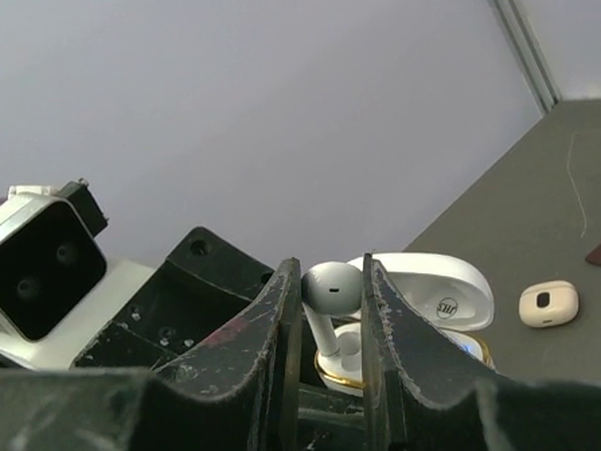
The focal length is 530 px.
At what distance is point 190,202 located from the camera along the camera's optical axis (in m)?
0.671

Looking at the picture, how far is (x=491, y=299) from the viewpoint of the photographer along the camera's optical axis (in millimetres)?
140

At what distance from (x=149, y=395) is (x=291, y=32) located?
69.5 centimetres

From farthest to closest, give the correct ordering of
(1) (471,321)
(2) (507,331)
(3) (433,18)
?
(3) (433,18), (2) (507,331), (1) (471,321)

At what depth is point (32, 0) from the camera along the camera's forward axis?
575mm

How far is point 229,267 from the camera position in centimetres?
21.1

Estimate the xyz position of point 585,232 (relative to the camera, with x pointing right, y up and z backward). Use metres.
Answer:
(0.306, -0.007, -0.539)

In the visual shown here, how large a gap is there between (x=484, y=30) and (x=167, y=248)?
1.883 feet

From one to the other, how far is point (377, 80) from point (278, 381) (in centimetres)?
70.0

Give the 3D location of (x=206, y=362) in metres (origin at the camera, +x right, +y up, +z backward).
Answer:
(-0.014, -0.020, -0.081)

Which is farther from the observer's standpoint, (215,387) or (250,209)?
(250,209)

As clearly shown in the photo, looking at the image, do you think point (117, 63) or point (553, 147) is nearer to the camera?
point (117, 63)

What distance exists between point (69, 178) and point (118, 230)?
0.081 metres

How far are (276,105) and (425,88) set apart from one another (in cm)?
23.6

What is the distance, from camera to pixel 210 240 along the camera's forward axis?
0.219m

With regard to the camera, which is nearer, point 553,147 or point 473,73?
point 553,147

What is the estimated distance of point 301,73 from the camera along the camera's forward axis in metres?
0.695

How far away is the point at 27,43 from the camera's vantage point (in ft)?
1.905

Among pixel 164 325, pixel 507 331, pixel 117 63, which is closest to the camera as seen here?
pixel 164 325

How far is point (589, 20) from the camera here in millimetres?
697

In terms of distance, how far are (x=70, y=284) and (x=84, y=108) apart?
17.94 inches

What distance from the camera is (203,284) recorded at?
0.682 ft

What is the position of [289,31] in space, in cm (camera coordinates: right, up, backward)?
(-1.3, 25.3, -68.0)
